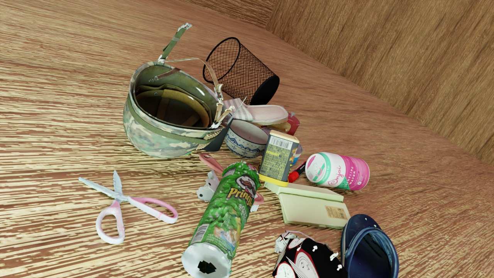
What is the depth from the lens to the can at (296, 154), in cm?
97.4
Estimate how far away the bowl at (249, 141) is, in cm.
89.2
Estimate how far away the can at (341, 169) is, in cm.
93.5
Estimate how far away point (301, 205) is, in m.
0.761
